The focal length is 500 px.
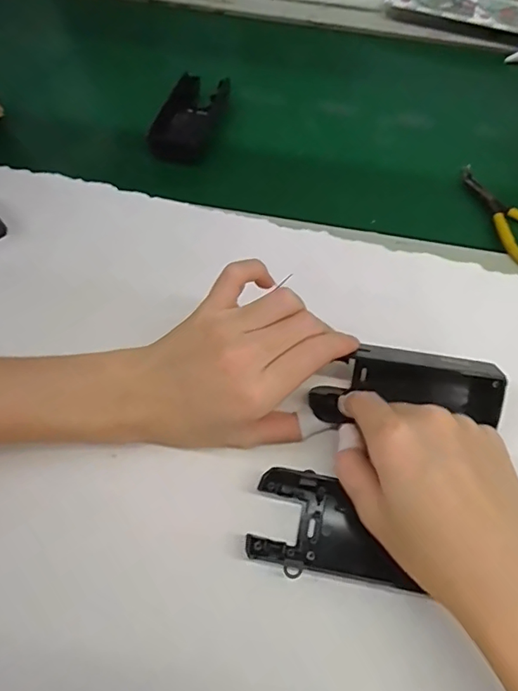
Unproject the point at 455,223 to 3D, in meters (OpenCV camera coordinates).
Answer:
(0.166, -0.103, 0.397)

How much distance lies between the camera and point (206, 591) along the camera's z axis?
0.942 feet

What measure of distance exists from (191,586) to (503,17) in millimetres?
625

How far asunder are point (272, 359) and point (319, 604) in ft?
0.432

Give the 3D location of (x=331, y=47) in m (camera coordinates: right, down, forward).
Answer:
(0.080, -0.332, 0.513)

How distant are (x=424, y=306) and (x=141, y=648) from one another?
24.3cm

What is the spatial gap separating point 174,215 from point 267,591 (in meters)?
0.257

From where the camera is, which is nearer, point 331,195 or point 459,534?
point 459,534

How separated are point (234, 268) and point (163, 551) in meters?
0.155

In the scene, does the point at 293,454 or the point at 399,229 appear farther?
the point at 399,229

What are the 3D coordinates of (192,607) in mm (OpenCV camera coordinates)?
(-31, 129, 284)

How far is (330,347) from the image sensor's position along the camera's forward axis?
0.271 m

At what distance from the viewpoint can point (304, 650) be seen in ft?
0.910

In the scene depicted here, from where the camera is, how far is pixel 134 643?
0.914ft

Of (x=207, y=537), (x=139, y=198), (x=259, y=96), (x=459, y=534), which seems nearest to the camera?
(x=459, y=534)

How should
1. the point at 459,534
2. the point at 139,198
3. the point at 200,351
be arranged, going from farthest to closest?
the point at 139,198 → the point at 200,351 → the point at 459,534

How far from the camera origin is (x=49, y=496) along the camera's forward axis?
1.023ft

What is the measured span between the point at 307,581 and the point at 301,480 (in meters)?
0.052

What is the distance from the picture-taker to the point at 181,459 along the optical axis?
0.313 m

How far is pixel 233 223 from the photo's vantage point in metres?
0.376

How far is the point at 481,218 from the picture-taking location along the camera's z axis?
39.4cm

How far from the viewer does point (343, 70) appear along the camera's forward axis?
0.493m

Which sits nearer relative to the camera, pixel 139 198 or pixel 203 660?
pixel 203 660
